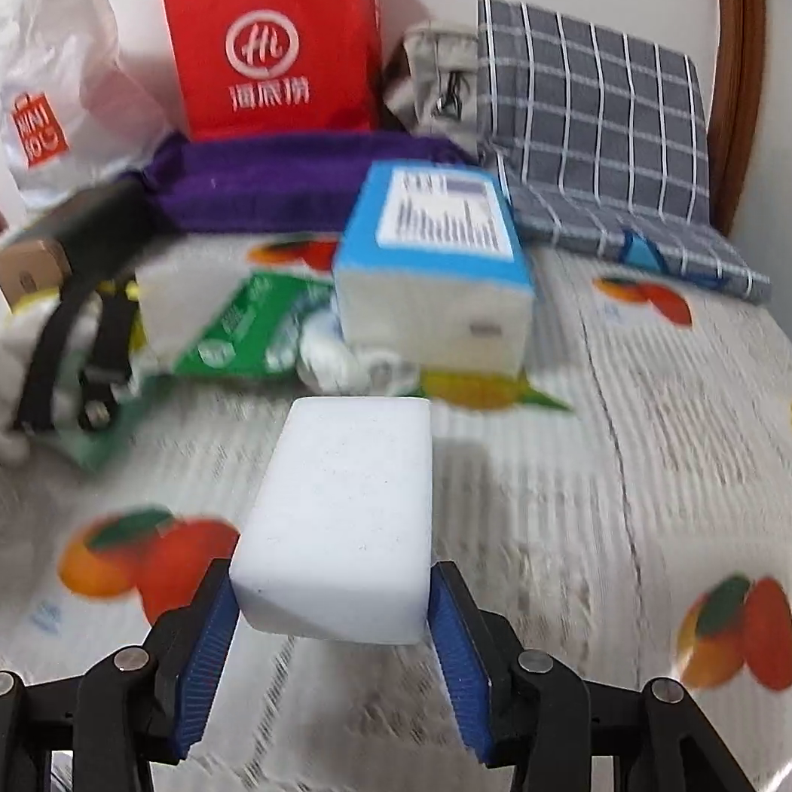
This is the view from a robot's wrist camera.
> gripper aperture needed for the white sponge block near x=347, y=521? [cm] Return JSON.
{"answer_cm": 4.7}
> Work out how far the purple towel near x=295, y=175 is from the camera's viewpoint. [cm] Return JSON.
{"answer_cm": 42.1}
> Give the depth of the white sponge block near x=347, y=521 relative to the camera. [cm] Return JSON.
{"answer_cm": 11.3}
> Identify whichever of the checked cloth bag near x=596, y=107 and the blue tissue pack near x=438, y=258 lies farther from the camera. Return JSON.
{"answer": "checked cloth bag"}
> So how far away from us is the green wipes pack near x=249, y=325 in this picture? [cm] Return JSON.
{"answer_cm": 22.7}
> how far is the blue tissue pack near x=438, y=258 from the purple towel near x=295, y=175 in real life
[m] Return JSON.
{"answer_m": 0.322}
